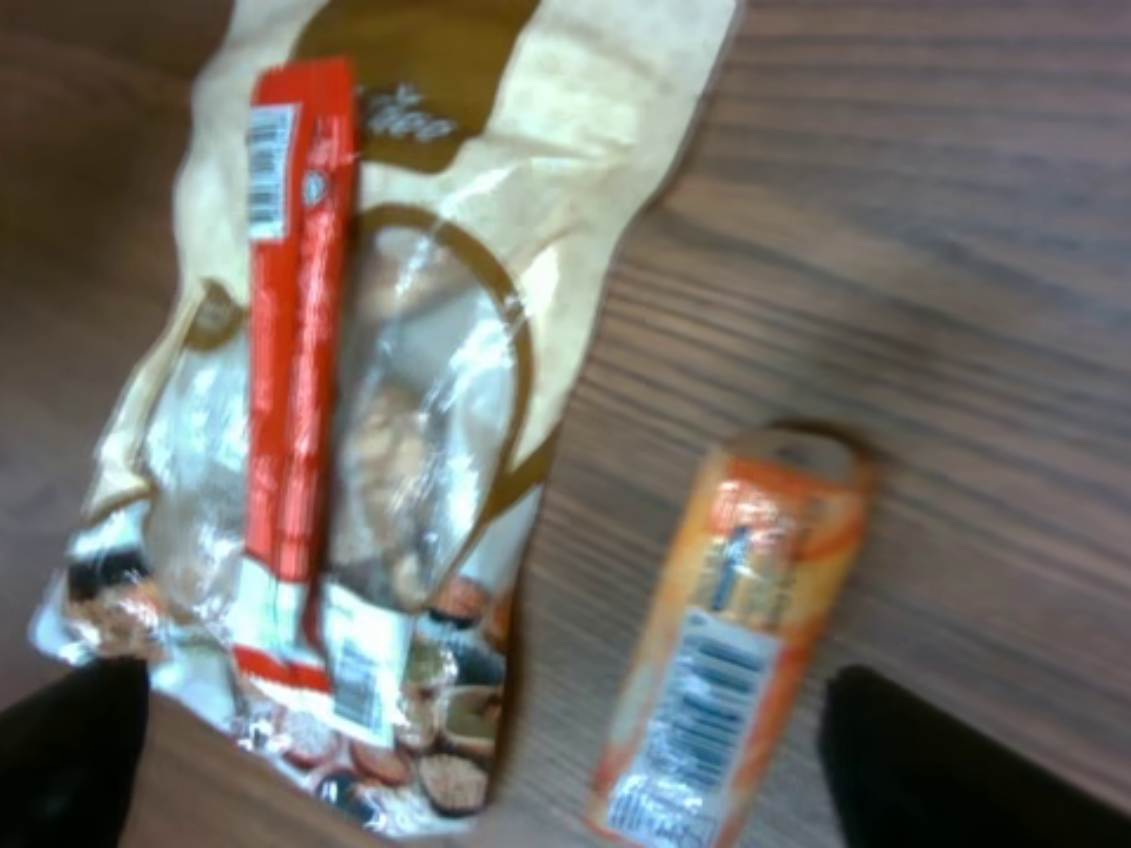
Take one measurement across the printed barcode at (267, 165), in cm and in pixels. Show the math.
Real size: about 3.2 cm
Edges: (262, 239), (272, 106)
Size in the image = sqrt((272 - 262)^2 + (239 - 106)^2) = 133 px
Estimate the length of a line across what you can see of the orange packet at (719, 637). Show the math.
Real size: about 2.6 cm
Edges: (651, 613), (803, 668)
Size in the image = sqrt((803 - 651)^2 + (668 - 613)^2) = 162 px
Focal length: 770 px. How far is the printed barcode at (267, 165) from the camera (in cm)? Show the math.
Distance from the camera = focal length * real size / size in the image = 770 * 3.2 / 133 = 18.5 cm
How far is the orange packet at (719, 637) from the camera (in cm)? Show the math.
Distance from the camera = focal length * real size / size in the image = 770 * 2.6 / 162 = 12.4 cm
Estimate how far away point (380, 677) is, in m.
0.190
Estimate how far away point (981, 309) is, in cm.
14.8
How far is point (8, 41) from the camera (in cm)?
30.0
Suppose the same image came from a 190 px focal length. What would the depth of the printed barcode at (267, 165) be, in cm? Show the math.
Distance from the camera = focal length * real size / size in the image = 190 * 3.2 / 133 = 4.6 cm
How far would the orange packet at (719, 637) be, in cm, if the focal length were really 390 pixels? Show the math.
Distance from the camera = focal length * real size / size in the image = 390 * 2.6 / 162 = 6.3 cm
